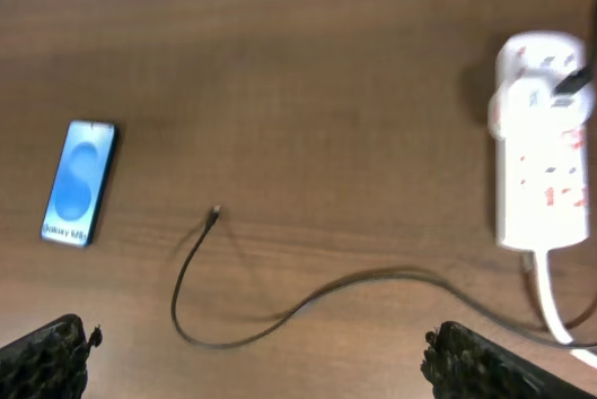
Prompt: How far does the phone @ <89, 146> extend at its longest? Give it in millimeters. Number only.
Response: 159

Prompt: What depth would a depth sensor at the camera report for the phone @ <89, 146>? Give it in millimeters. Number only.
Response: 471

